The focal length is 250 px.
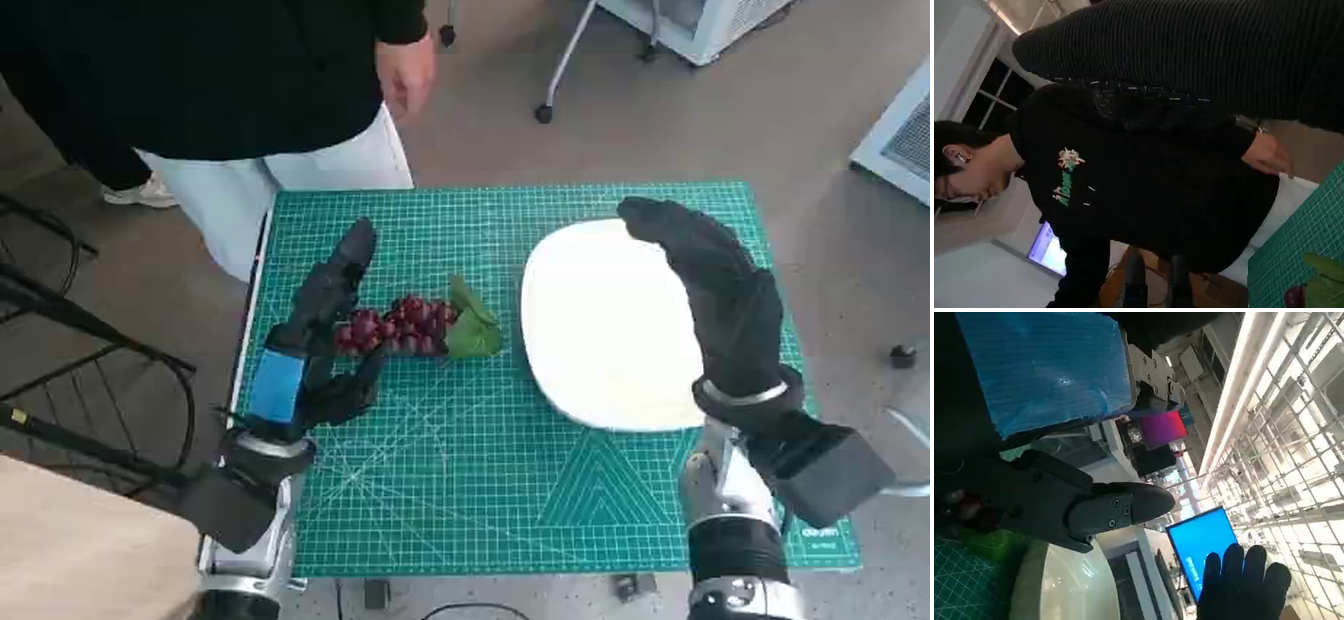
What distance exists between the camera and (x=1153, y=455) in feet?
7.402

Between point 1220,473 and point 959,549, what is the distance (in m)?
5.976

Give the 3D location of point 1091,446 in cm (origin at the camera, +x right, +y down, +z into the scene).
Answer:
(-37.8, -17.0, 202.7)

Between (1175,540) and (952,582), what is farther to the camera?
(1175,540)

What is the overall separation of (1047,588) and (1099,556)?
0.127m

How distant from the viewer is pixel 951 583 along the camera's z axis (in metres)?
0.214

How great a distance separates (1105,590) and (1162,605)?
37.95 inches

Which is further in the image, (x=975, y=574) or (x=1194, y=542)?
(x=1194, y=542)

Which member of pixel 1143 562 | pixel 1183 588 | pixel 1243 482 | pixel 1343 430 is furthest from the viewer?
pixel 1243 482

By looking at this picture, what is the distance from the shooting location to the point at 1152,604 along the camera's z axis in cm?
129.0

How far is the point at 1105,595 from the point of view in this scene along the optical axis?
459 mm

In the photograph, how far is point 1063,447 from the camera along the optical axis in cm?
190.4

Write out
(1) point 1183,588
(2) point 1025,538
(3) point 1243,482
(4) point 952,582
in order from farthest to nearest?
(3) point 1243,482
(1) point 1183,588
(2) point 1025,538
(4) point 952,582

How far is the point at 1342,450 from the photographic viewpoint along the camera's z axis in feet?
10.837

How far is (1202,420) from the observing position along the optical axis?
218.19 inches

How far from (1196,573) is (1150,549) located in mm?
319

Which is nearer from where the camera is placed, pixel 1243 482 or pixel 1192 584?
pixel 1192 584

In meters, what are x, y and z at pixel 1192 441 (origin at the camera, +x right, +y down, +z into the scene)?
(1.236, -0.590, 5.661)

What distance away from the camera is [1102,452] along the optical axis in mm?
1957

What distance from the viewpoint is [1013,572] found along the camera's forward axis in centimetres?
29.9

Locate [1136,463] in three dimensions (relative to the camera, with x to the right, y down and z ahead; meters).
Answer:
(-0.013, -0.034, 2.239)

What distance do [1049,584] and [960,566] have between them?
15.7 centimetres

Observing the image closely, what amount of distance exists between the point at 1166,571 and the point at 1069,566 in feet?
3.996
